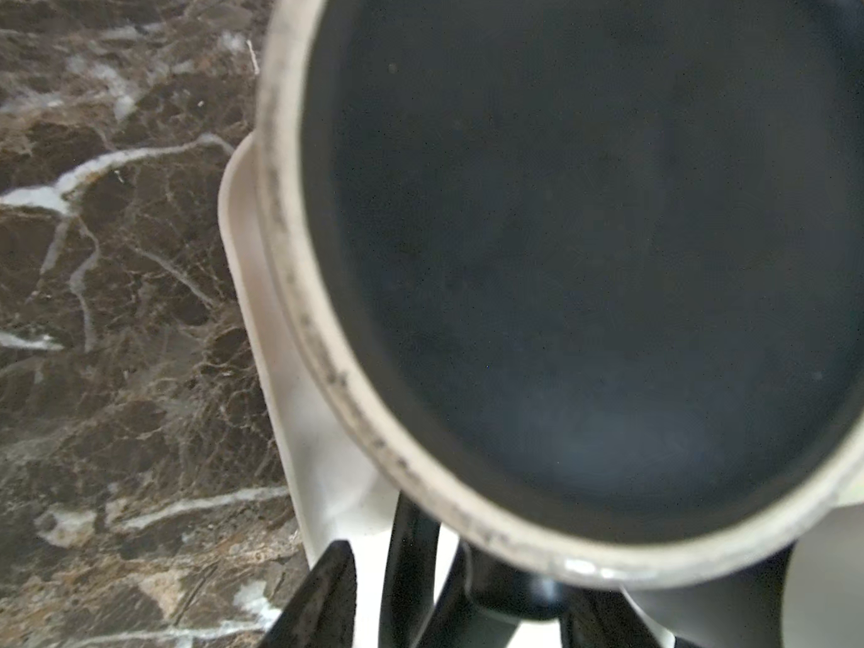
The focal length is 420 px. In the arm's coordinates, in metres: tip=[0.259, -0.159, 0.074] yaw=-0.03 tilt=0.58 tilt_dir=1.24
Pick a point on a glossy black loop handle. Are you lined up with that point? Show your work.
Glossy black loop handle: pixel (443, 642)
Spot straight below the gripper: (453, 571)
Gap right in the image ≈ -0.004 m
Gap up in the image ≈ -0.005 m
Image right, in the arm's axes = (cos(yaw), sin(yaw)) = (cos(-0.03), sin(-0.03)) = (1.000, -0.030)
Image up, in the arm's axes = (-sin(yaw), cos(yaw)) = (0.030, 1.000)
Move = gap right × image right + gap up × image up = -0.004 × (1.000, -0.030) + (-0.005) × (0.030, 1.000) = (-0.004, -0.005) m
Target = tip + move = (0.259, -0.159) + (-0.004, -0.005) = (0.255, -0.164) m
Length of the move = √((-0.004)² + (-0.005)²) = 0.006 m
Lined up (within 0.02 m)? 0.006 < 0.02, so yes
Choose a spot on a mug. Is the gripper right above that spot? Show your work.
Mug: pixel (636, 285)
Spot straight below the gripper: (453, 571)
Gap right in the image ≈ 0.015 m
Gap up in the image ≈ 0.052 m
Image right, in the arm's axes = (cos(yaw), sin(yaw)) = (cos(-0.03), sin(-0.03)) = (1.000, -0.030)
Image up, in the arm's axes = (-sin(yaw), cos(yaw)) = (0.030, 1.000)
Move = gap right × image right + gap up × image up = 0.015 × (1.000, -0.030) + 0.052 × (0.030, 1.000) = (0.017, 0.052) m
Target = tip + move = (0.259, -0.159) + (0.017, 0.052) = (0.276, -0.107) m
Length of the move = √(0.017² + 0.052²) = 0.055 m
Lined up (within 0.02 m)? 0.055 ≥ 0.02, so no
